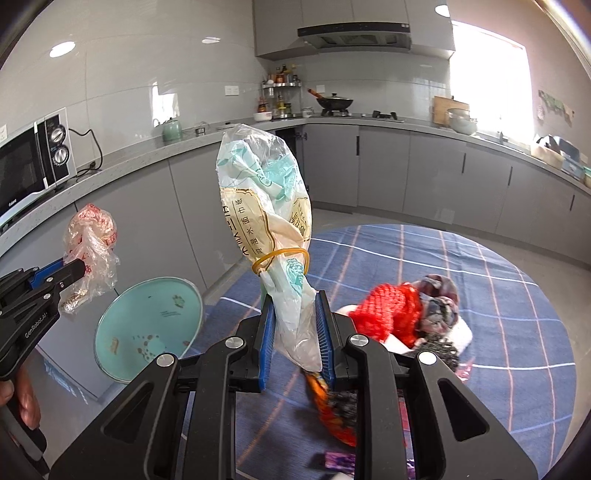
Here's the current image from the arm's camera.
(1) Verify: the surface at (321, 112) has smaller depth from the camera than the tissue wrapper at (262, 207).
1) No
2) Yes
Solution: 1
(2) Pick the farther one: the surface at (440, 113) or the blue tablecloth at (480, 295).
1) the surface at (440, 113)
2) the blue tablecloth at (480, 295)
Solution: 1
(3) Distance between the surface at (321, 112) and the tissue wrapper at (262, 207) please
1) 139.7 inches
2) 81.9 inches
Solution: 2
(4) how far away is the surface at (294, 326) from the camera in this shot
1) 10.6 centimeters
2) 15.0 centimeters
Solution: 1
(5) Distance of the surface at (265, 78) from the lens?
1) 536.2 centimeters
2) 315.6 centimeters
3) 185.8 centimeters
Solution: 3
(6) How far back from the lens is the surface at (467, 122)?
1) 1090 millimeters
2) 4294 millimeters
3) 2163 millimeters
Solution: 1
